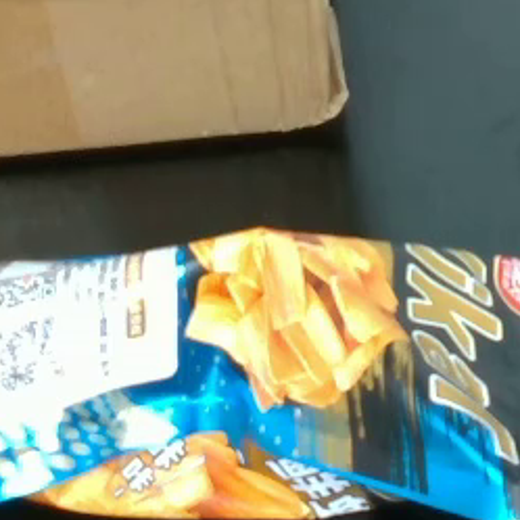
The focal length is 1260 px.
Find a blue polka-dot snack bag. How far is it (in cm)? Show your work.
Position in the image: (245, 376)
Edges: (194, 243), (196, 519)
Apparent span = √((196 - 194)² + (519 - 243)²) = 276 px
Physical span ≈ 7.9 cm
Distance = focal length · physical span / apparent span = 1260 · 7.9 / 276 = 36.1 cm
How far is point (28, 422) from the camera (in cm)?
34.0
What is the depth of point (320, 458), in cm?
34.0
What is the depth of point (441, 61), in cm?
52.3
